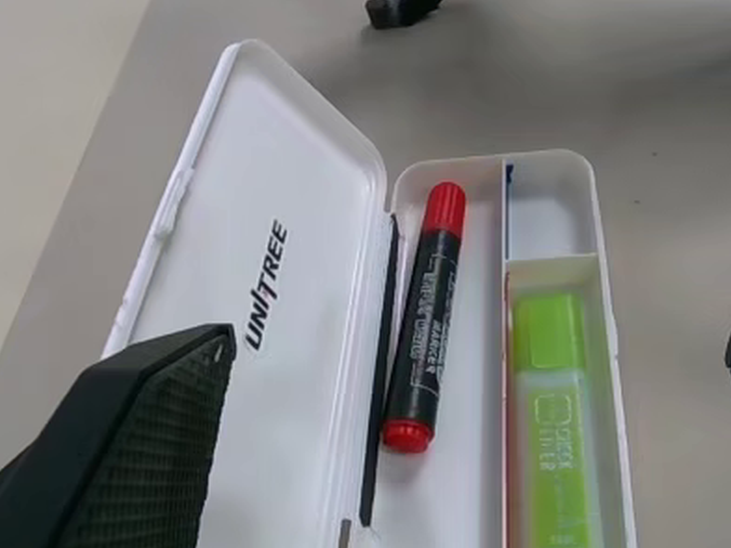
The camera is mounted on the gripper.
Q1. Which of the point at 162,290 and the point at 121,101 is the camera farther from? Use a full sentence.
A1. From the camera's viewpoint, the farther of the point at 162,290 and the point at 121,101 is the point at 121,101.

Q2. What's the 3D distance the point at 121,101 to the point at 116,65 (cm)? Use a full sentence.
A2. The point at 116,65 lies at a distance from the point at 121,101 of about 4.1 cm.

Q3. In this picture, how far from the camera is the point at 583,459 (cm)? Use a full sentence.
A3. The picture puts the point at 583,459 at a depth of 21.7 cm.

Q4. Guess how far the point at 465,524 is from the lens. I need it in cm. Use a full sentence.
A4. The depth at the point at 465,524 is 21.7 cm.

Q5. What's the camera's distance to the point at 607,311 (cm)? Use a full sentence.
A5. The distance from the camera to the point at 607,311 is 24.5 cm.

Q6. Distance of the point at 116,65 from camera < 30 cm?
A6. nope

